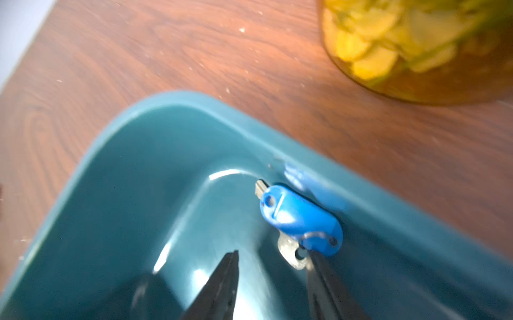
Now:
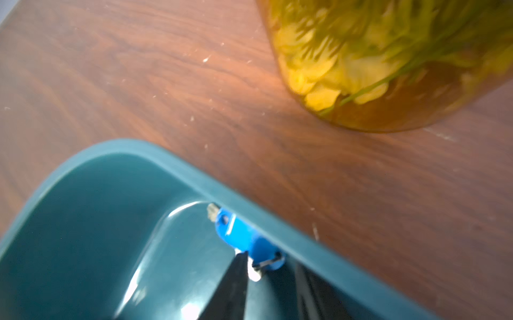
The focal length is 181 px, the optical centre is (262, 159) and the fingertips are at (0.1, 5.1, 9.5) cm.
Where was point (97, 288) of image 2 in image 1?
[140, 243]
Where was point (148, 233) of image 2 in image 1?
[183, 197]
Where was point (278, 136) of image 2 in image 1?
[318, 109]
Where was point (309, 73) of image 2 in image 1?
[365, 32]
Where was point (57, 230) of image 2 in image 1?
[108, 180]
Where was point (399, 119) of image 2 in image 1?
[466, 89]
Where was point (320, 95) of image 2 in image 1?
[370, 63]
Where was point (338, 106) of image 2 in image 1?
[392, 72]
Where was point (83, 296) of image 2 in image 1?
[127, 247]
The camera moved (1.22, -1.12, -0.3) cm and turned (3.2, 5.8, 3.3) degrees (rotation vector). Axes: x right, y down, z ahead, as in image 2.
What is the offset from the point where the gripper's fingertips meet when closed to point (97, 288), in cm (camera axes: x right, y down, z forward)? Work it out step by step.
In image 1: (140, 243)
Lens distortion: small, but non-square pixels can throw off triangulation
Depth by eye ~ 10.4 cm
Right of the camera ~ -9.6 cm
Down from the camera ~ 6.9 cm
From the fingertips = (right, down, depth) - fingertips = (-9.6, 6.9, 10.4) - (0.1, 5.1, 9.5) = (-9.7, 1.8, 0.9) cm
Between the fingers? no
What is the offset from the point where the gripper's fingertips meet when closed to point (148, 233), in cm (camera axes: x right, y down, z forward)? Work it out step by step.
In image 1: (183, 197)
Lens distortion: small, but non-square pixels can throw off triangulation
Depth by eye ~ 12.2 cm
Right of the camera ~ -7.8 cm
Down from the camera ~ 4.7 cm
From the fingertips = (right, down, depth) - fingertips = (-7.8, 4.7, 12.2) - (0.1, 5.1, 9.5) = (-7.9, -0.4, 2.7) cm
Between the fingers? no
